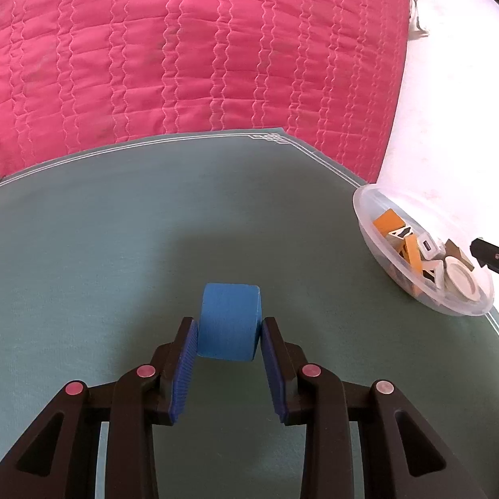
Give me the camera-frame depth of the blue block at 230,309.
That's 11.8 centimeters.

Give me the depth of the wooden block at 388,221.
That's 25.0 centimeters.

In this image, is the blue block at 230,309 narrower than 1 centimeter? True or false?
false

